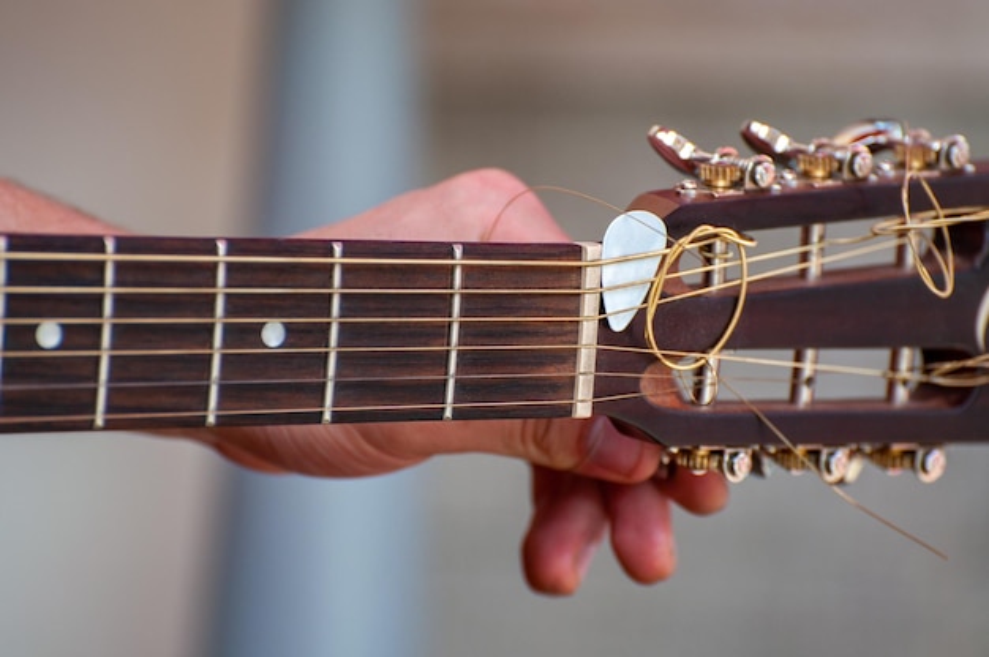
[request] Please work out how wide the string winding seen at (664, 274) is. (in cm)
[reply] 2.6
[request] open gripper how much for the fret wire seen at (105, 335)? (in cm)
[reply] 0.3
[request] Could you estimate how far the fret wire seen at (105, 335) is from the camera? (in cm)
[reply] 51.4
